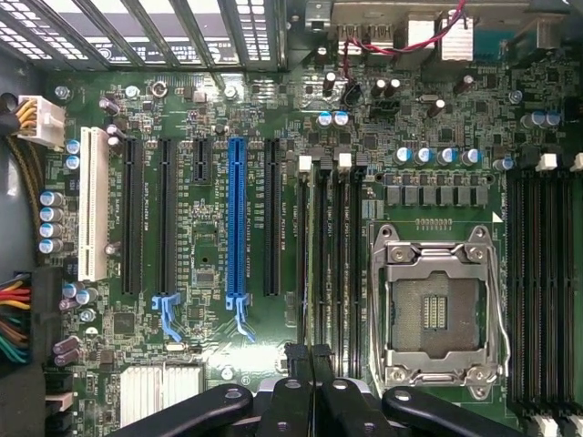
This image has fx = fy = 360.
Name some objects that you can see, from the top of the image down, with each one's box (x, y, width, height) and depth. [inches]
1. cylindrical capacitor: [453, 75, 22, 20]; 8.1 in
2. cylindrical capacitor: [371, 79, 16, 18]; 7.9 in
3. white power connector: [17, 96, 49, 55]; 7.7 in
4. cylindrical capacitor: [98, 97, 21, 19]; 7.9 in
5. cylindrical capacitor: [427, 99, 18, 18]; 8.0 in
6. cylindrical capacitor: [521, 111, 25, 17]; 8.1 in
7. white PCI slot: [78, 127, 31, 154]; 7.8 in
8. blue PCI slot: [226, 137, 28, 204]; 7.9 in
9. black PCI slot: [120, 138, 24, 158]; 8.0 in
10. black PCI slot: [263, 138, 18, 158]; 8.2 in
11. black PCI slot: [157, 139, 21, 156]; 8.0 in
12. cylindrical capacitor: [436, 147, 19, 19]; 8.1 in
13. cylindrical capacitor: [393, 147, 19, 19]; 8.1 in
14. cylindrical capacitor: [414, 147, 17, 19]; 8.1 in
15. cylindrical capacitor: [461, 148, 18, 19]; 8.1 in
16. cylindrical capacitor: [40, 190, 24, 17]; 8.0 in
17. cylindrical capacitor: [39, 223, 25, 16]; 7.9 in
18. cylindrical capacitor: [75, 288, 23, 17]; 8.0 in
19. cylindrical capacitor: [53, 336, 27, 19]; 8.1 in
20. cylindrical capacitor: [54, 349, 26, 18]; 8.0 in

